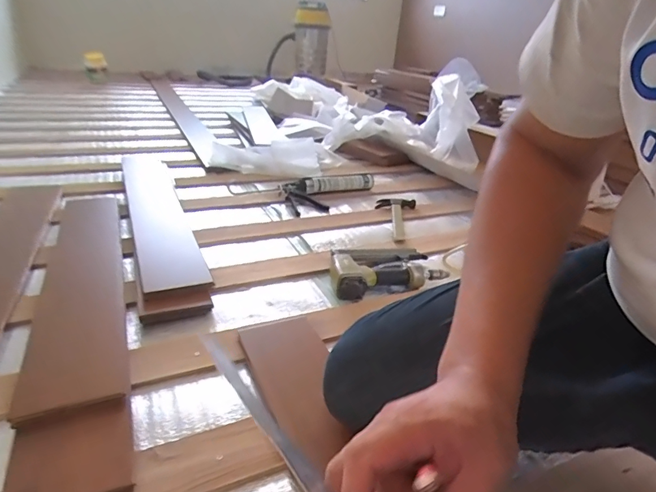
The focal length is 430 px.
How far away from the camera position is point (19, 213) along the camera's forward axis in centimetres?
121.2

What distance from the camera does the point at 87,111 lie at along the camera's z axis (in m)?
2.12

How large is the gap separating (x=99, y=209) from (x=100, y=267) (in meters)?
0.27

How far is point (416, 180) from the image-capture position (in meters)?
1.66

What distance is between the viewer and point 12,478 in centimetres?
46.7

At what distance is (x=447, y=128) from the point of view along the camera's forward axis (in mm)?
1739

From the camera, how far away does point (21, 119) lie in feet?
7.30

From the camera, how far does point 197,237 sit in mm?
1057

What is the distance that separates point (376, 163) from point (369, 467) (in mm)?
1596

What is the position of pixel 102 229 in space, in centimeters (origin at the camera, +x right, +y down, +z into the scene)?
(-60.6, -4.5, 114.5)

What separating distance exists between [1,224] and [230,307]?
0.76m

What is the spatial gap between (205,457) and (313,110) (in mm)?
2287

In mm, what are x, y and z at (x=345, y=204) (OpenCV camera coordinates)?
(58, -136, 1391)

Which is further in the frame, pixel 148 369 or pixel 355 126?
pixel 355 126

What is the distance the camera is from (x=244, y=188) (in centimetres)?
144.4

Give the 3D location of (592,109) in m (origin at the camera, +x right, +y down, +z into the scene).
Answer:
(0.199, -0.102, 0.321)

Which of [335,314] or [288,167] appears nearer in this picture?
[335,314]

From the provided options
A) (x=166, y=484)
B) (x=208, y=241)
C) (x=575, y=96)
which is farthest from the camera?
(x=208, y=241)

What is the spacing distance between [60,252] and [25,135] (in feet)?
4.81

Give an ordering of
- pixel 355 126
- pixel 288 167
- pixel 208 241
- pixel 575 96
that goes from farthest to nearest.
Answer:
pixel 355 126, pixel 288 167, pixel 208 241, pixel 575 96

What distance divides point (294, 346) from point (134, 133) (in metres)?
1.78

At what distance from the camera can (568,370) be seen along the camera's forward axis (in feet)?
1.28

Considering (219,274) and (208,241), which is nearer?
(219,274)
